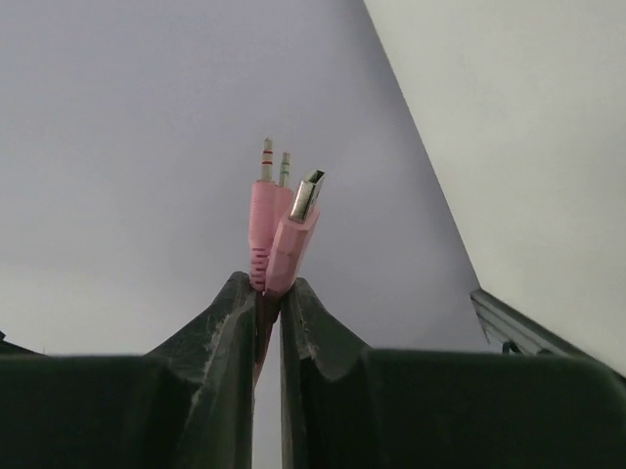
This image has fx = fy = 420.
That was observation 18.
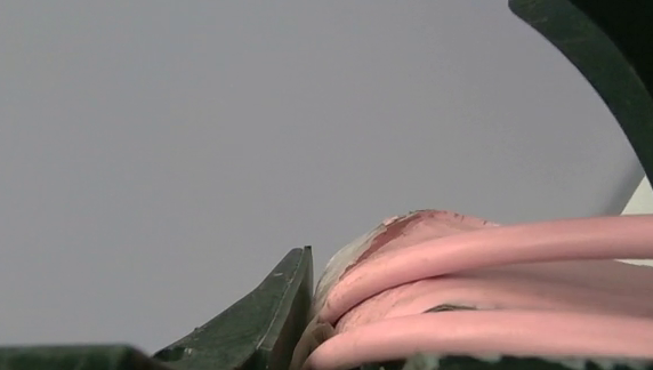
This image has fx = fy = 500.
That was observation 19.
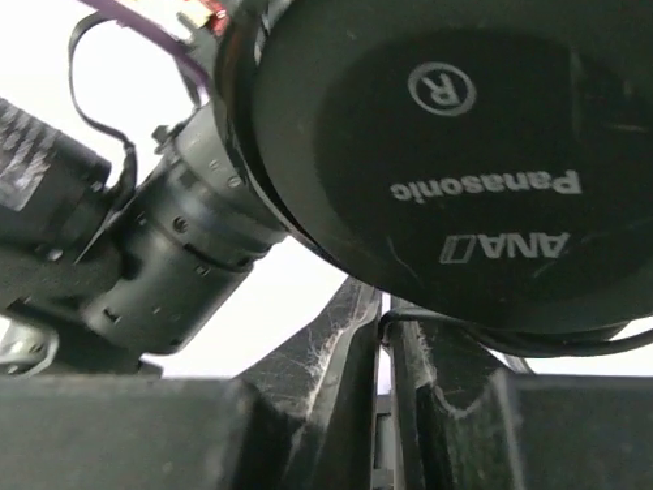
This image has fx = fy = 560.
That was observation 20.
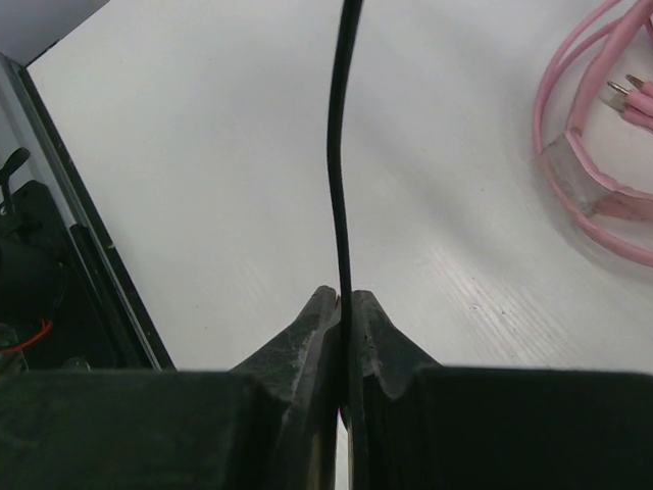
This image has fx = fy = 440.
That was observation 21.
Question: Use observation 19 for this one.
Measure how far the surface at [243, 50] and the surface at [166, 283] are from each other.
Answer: roughly 29.9 cm

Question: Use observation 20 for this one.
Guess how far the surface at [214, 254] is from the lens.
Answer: 22.1 cm.

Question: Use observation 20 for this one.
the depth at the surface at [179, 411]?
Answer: Somewhere near 3.5 cm.

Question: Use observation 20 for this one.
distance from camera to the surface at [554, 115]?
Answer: I'd estimate 8.5 cm.

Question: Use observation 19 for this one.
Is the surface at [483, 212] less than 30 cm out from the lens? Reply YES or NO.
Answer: NO

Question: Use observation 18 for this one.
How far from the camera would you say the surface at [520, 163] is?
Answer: The depth is 36.0 cm.

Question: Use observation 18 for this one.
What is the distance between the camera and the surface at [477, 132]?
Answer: It's about 41.1 cm away.

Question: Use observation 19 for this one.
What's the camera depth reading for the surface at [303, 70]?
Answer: It's 63.8 cm away.

